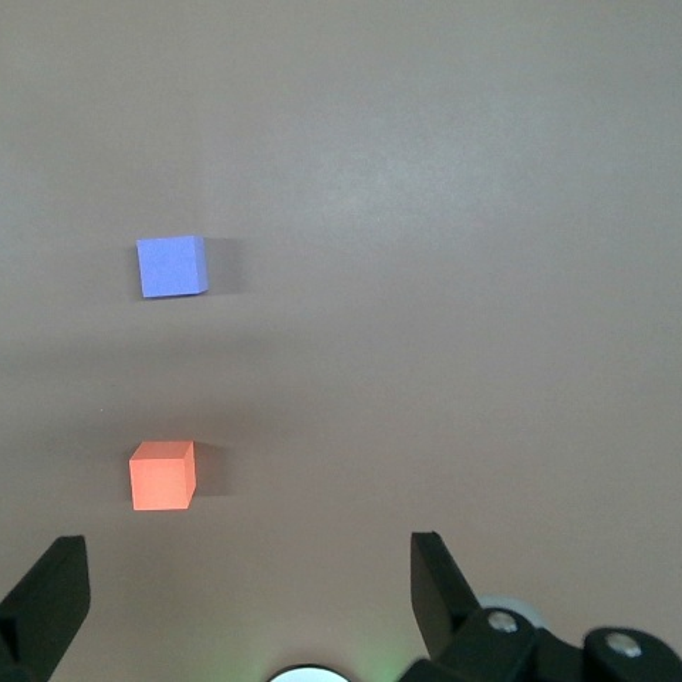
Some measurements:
Does the left side of the frame lie nearer to the small sky-blue matte foam cube at (174,262) than the right side does?
Answer: yes
To put the orange block at (161,465) at the image centre by sliding the object itself, should it move left or right?
Answer: right
Would someone who claims the small sky-blue matte foam cube at (174,262) lies right of the image centre be mistaken?
Answer: yes
Turning the photo upside down by spinning it 180 degrees, on which side would the orange block at (161,465) appear, right or left?
Answer: right
If y coordinates were measured upward from the bottom edge of the photo, which of the orange block at (161,465) or the small sky-blue matte foam cube at (174,262) would have the larger y?
Answer: the small sky-blue matte foam cube
